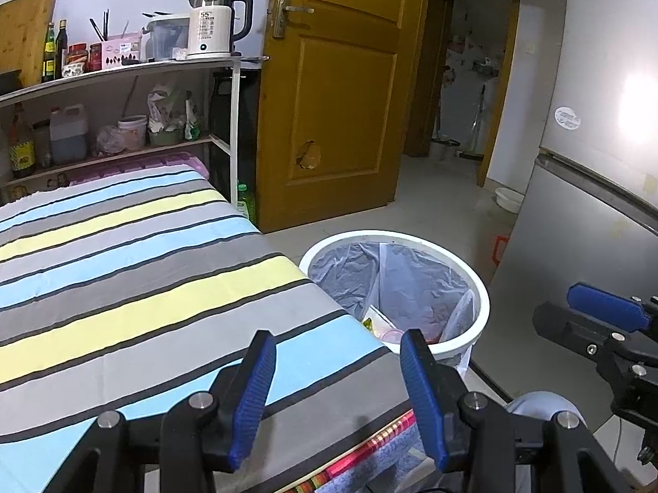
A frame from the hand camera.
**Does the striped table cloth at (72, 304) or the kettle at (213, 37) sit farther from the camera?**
the kettle

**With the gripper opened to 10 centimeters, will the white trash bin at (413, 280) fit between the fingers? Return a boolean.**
false

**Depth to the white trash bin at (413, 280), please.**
19.6 inches

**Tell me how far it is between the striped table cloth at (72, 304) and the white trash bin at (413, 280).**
17.9 inches

